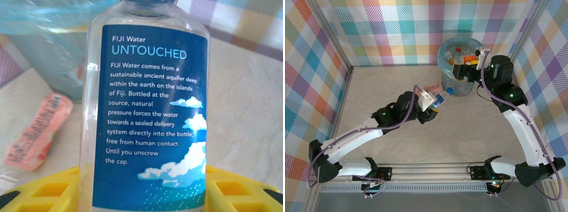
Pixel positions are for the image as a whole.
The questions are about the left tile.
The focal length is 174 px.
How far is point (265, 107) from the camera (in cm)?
41.8
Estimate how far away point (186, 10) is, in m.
0.646
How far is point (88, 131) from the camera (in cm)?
6.2
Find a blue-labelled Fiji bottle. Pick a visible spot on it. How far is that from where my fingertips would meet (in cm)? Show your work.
Where the fingertips would meet: at (140, 172), depth ≈ 9.3 cm
Blue-labelled Fiji bottle: at (150, 110), depth ≈ 5.7 cm
Ahead = object depth - fingertip depth = 5.7 - 9.3 = -3.6 cm
Right of the fingertips ≈ 0.3 cm
Down from the fingertips ≈ -3.4 cm
Total distance = √(ahead² + right² + down²) = √((-3.6)² + 0.3² + (-3.4)²) = 5.0 cm
